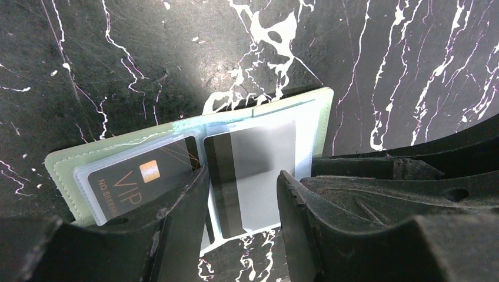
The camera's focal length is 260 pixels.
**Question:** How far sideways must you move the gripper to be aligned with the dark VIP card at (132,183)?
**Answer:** 5.5 centimeters to the left

